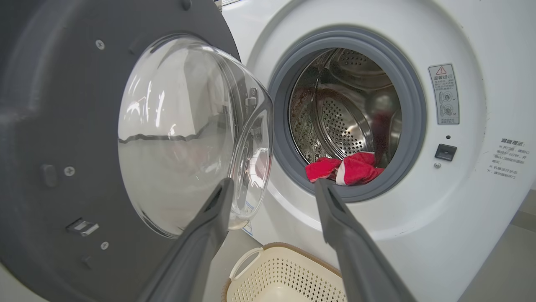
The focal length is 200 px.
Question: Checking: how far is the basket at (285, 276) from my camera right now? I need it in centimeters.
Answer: 58.5 cm

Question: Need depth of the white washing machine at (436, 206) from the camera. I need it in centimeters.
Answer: 31.1 cm

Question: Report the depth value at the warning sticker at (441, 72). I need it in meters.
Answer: 0.261 m

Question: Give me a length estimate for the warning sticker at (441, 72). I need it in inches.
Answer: 3.2 in

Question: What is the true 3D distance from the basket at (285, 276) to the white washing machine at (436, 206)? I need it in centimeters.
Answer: 42.8 cm

